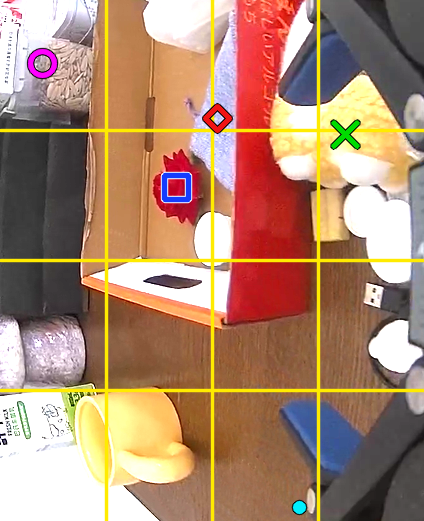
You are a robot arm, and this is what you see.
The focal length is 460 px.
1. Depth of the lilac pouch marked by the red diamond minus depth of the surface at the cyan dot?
52 millimeters.
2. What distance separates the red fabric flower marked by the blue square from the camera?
376 millimeters.
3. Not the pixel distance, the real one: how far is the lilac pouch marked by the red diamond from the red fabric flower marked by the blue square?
65 millimeters.
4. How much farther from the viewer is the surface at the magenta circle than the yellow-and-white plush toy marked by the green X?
342 millimeters.
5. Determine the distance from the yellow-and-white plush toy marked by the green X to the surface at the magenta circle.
488 millimeters.
